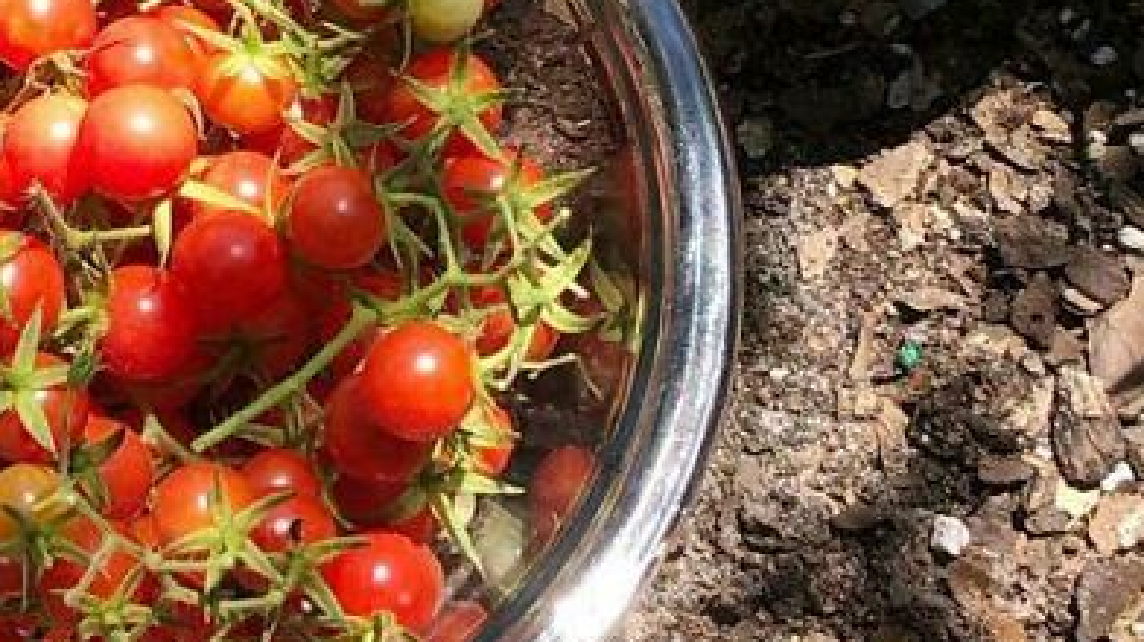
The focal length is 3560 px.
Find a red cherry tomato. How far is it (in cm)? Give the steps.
Position in the image: (150, 328)
Endpoints: (138, 267), (159, 386)
Size in pixels = √((159 - 138)² + (386 - 267)²) = 121 px
Physical size ≈ 1.4 cm
Distance = focal length · physical size / size in pixels = 3560 · 1.4 / 121 = 41.2 cm
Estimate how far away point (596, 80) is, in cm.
45.2
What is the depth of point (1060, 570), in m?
0.492
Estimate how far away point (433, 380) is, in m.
0.397
